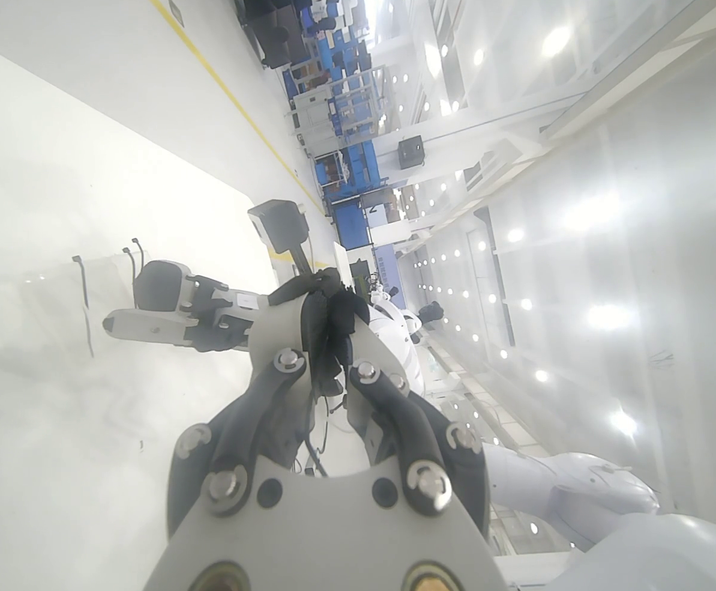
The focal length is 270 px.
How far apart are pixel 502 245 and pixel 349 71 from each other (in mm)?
4429

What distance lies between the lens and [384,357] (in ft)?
0.340

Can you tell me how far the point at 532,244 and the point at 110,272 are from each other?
6.137m

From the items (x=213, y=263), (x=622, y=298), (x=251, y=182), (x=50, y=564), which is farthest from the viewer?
(x=622, y=298)

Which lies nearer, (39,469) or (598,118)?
(39,469)

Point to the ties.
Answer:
[82,280]

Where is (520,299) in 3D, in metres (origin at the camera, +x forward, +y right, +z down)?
(5.669, 3.196, 0.096)

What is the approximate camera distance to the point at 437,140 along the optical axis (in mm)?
4976

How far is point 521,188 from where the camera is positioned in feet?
17.767

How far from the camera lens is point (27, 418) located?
17.9 centimetres

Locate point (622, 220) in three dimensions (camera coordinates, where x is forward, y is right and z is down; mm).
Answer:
(3959, 3496, -995)

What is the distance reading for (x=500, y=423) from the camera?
18.899ft

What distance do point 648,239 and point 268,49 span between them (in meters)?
5.472

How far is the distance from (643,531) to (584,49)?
572.4cm

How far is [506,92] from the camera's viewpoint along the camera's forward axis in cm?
478.9

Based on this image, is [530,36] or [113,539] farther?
[530,36]

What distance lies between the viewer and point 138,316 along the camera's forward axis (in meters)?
0.195

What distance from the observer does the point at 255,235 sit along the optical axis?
0.689 metres
